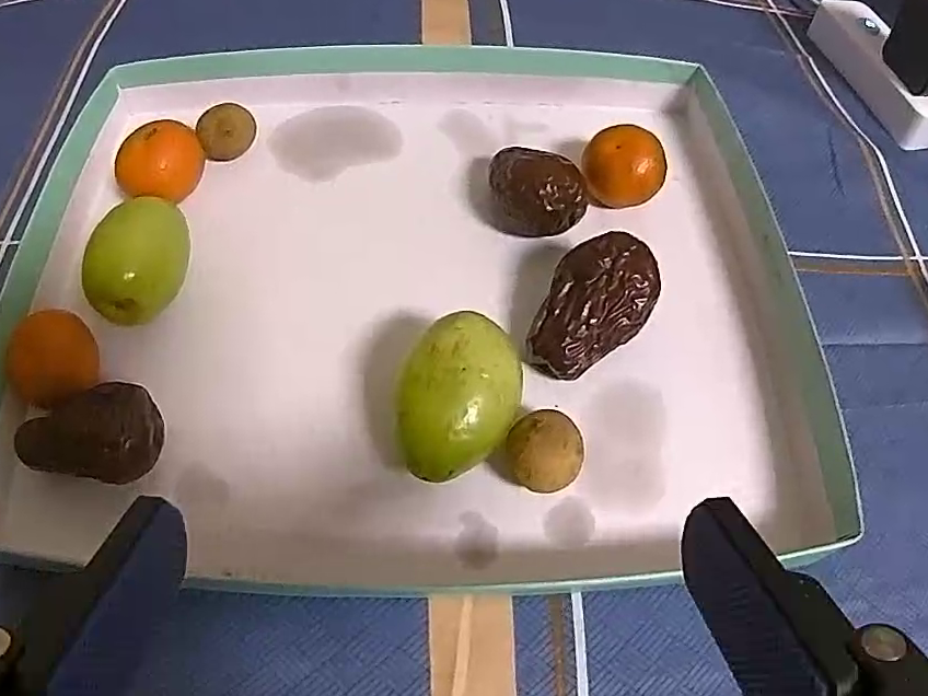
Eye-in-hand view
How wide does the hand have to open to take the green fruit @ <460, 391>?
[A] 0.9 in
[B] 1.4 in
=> [B] 1.4 in
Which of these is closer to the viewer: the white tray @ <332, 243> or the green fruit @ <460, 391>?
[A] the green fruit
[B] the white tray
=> [A] the green fruit
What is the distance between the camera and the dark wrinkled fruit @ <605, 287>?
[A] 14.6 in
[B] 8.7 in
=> [B] 8.7 in
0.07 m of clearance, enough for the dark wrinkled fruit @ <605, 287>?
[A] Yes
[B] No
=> [A] Yes
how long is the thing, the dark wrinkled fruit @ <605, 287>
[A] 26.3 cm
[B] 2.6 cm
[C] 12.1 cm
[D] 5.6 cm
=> [D] 5.6 cm
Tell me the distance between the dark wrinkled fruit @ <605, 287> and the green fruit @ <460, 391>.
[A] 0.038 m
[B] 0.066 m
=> [B] 0.066 m
